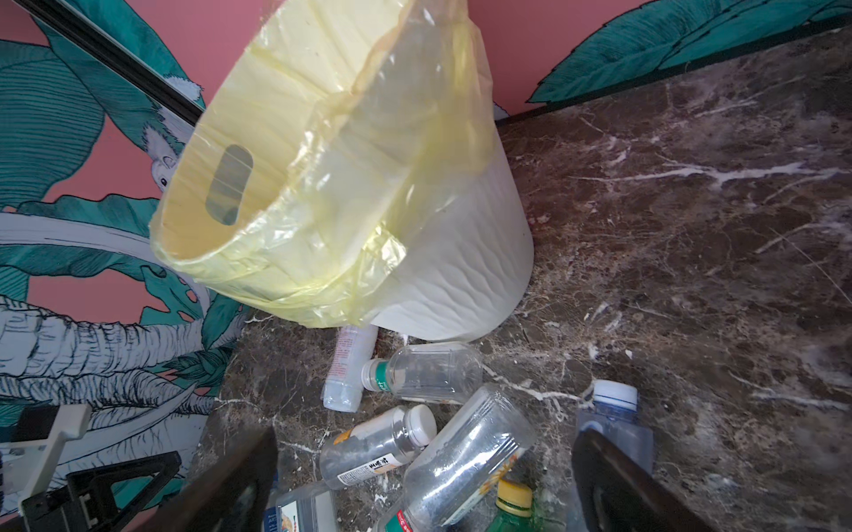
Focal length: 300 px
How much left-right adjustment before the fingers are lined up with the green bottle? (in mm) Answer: right 76
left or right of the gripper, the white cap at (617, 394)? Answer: right
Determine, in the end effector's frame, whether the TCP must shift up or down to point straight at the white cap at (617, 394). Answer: down
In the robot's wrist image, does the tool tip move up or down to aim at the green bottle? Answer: down
